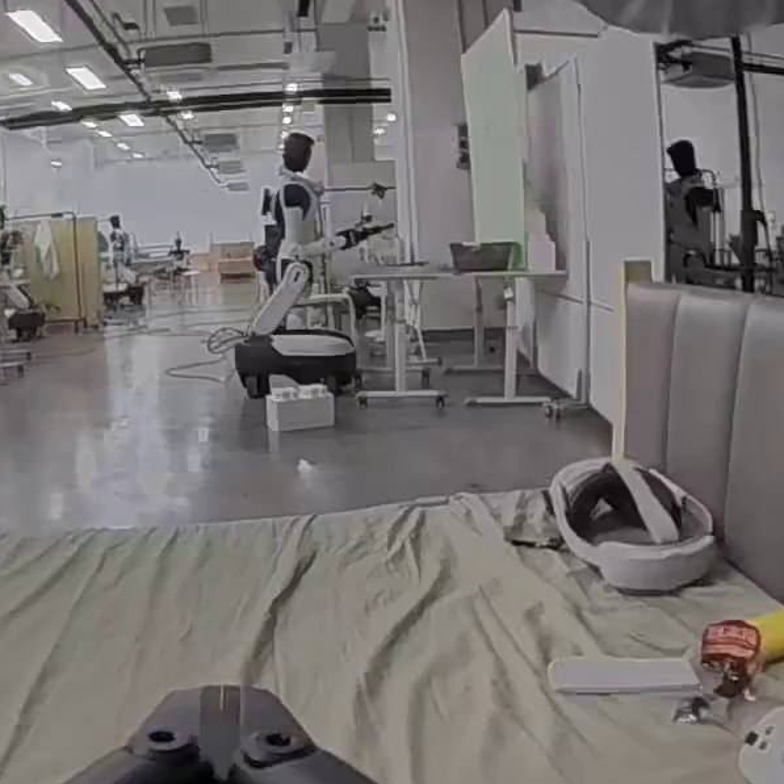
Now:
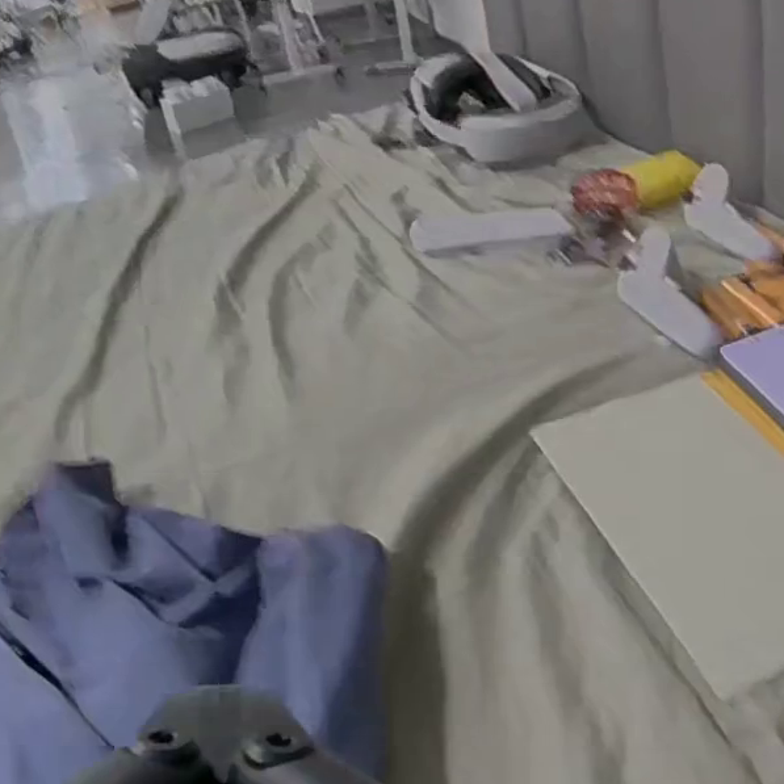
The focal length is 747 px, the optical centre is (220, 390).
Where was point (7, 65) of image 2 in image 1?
[116, 308]
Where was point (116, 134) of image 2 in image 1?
[209, 412]
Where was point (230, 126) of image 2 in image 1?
[327, 435]
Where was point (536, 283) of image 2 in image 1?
[665, 744]
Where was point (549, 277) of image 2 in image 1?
[677, 739]
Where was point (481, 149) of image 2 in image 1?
[615, 572]
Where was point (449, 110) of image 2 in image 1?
[586, 521]
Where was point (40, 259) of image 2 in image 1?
[165, 593]
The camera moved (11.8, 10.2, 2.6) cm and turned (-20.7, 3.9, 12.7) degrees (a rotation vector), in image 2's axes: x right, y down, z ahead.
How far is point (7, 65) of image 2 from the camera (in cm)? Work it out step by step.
Same point in image 1: (116, 308)
Lens distortion: too large to triangulate
Estimated depth ≈ 652.5 cm
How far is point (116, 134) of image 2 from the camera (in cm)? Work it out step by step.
Same point in image 1: (209, 412)
Lens distortion: too large to triangulate
Estimated depth ≈ 400.4 cm
